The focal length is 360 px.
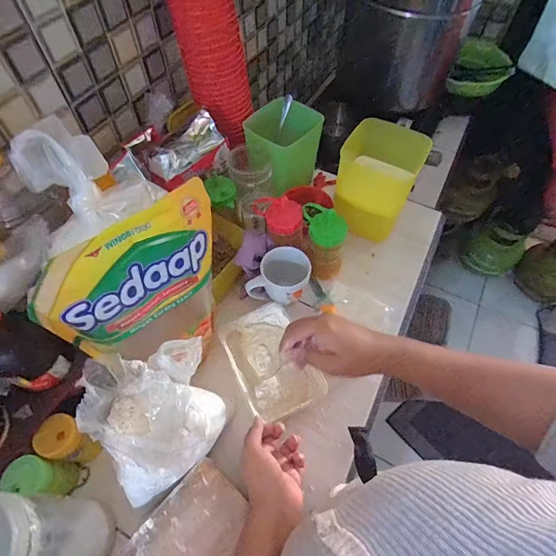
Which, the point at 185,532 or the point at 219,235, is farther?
the point at 219,235

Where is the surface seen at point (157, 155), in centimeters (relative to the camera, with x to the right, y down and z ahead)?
(-18.6, -19.0, 56.4)

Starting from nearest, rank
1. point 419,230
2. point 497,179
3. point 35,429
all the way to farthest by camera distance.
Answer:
1. point 35,429
2. point 419,230
3. point 497,179

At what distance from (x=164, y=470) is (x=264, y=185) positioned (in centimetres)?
48.6

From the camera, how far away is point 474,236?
5.171 feet

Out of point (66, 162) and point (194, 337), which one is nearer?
point (66, 162)

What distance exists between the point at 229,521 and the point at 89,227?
37.1 centimetres

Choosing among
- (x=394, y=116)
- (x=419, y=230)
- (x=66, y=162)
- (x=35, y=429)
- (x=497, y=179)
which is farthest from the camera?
(x=497, y=179)

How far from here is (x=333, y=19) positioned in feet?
3.801

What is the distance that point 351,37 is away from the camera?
98.0 centimetres

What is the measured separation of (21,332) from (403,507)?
16.36 inches

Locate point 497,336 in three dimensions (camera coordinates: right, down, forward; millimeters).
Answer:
(1000, 269, 1660)

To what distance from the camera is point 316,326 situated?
407mm

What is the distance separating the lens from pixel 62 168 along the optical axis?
1.298 ft

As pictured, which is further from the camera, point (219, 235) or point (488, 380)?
point (219, 235)

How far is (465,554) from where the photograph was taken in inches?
8.30

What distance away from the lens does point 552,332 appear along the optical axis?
63.59 inches

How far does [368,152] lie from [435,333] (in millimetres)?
1093

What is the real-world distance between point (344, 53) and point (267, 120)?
1.631 feet

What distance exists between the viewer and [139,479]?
1.345ft

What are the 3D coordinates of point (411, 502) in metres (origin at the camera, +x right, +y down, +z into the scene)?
(0.094, 0.158, 0.256)

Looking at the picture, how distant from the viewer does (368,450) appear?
451 millimetres

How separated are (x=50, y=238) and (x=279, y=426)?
36.5cm
